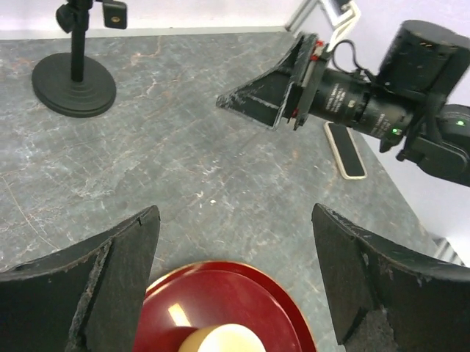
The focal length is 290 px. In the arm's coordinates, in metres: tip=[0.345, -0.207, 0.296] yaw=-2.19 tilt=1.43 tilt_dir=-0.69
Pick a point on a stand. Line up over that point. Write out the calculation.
Stand: pixel (72, 83)
Spot straight below the gripper: (143, 291)
Offset right in the picture ≈ -0.151 m
Offset up in the picture ≈ 0.273 m
Picture right, in the arm's axes = (cos(yaw), sin(yaw)) = (cos(-2.19), sin(-2.19)) = (-0.580, -0.814)
Picture up, in the arm's axes = (-sin(yaw), cos(yaw)) = (0.814, -0.580)
Move = offset right × picture right + offset up × picture up = -0.151 × (-0.580, -0.814) + 0.273 × (0.814, -0.580) = (0.310, -0.035) m
Target = tip + move = (0.345, -0.207) + (0.310, -0.035) = (0.655, -0.242) m
Length of the move = √(0.310² + (-0.035)²) = 0.312 m
Lined up before moving (within 0.02 m)? 0.312 ≥ 0.02, so no
